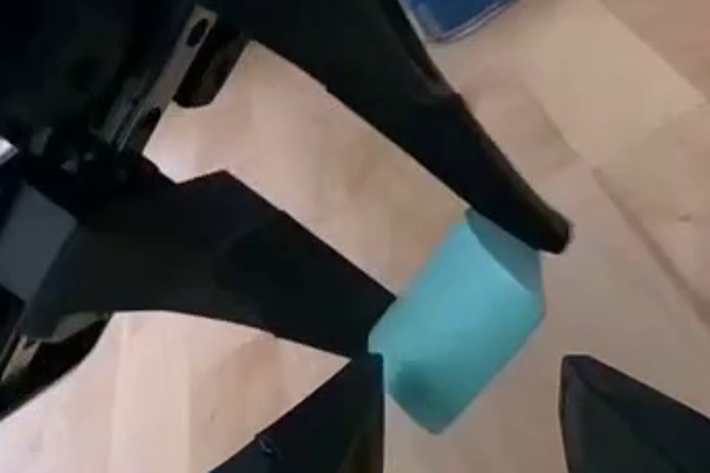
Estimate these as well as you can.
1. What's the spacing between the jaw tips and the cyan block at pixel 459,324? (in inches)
Approx. 0.5 in
